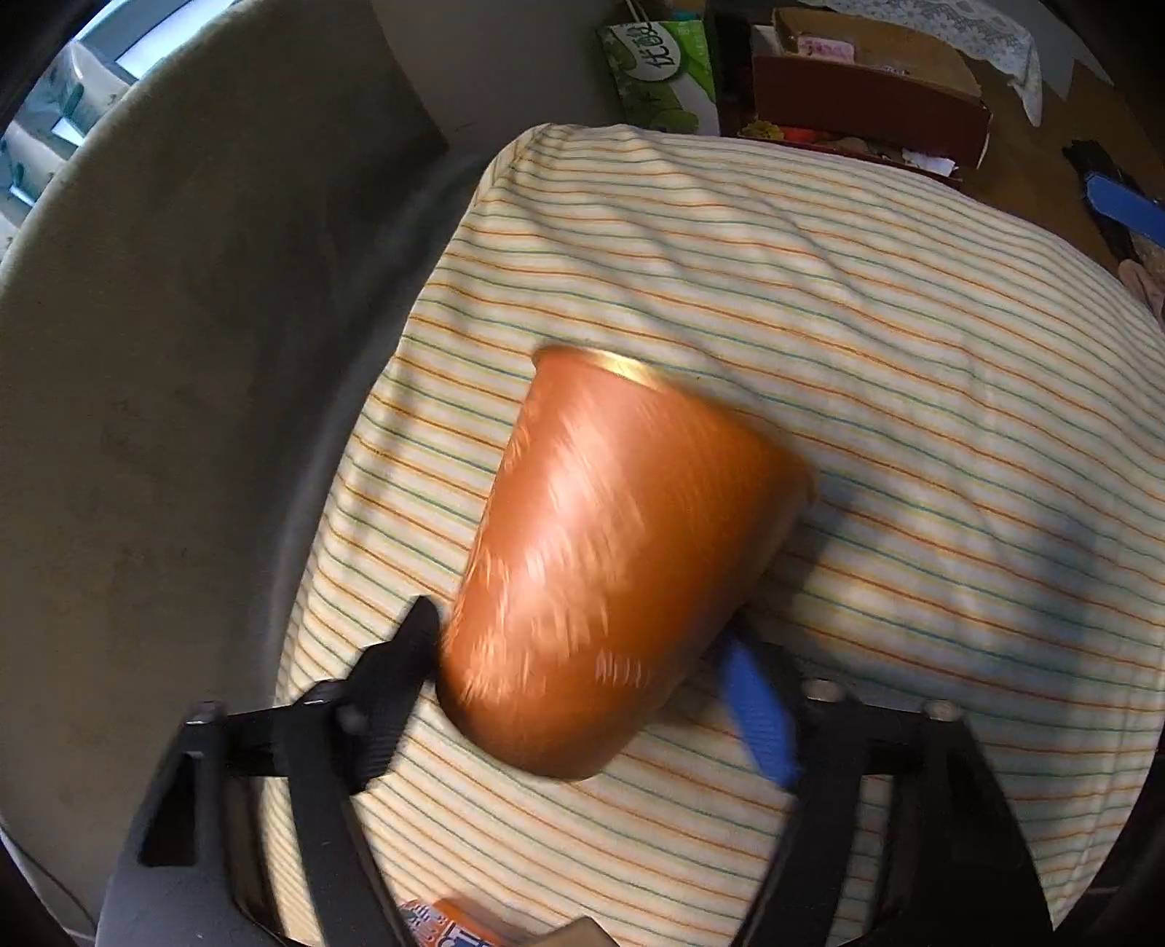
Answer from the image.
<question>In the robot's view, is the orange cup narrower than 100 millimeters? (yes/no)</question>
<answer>Yes.</answer>
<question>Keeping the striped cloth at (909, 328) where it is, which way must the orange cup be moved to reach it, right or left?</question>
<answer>Right.</answer>
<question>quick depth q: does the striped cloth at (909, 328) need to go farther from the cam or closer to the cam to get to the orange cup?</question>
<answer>Closer.</answer>
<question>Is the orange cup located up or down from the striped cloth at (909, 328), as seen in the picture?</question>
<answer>Down.</answer>
